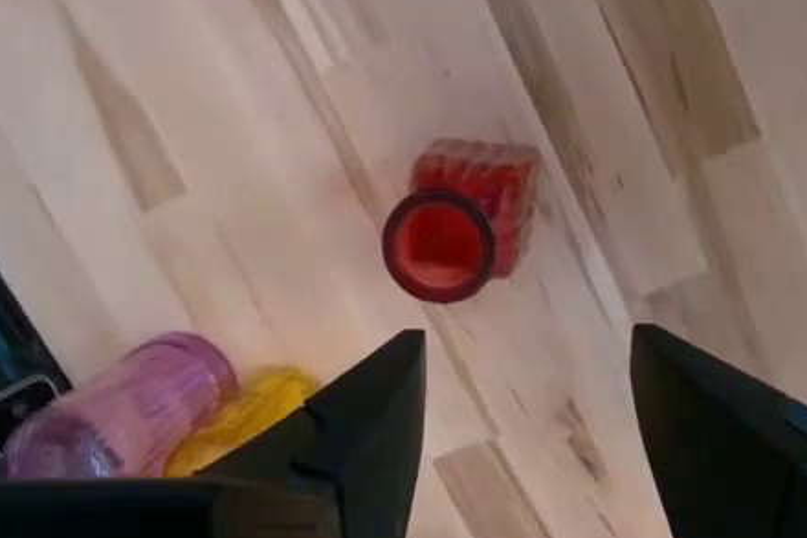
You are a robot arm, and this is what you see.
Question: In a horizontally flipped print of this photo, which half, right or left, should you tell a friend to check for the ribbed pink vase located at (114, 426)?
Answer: right

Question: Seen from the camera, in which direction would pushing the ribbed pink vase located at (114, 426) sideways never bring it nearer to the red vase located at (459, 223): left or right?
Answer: left

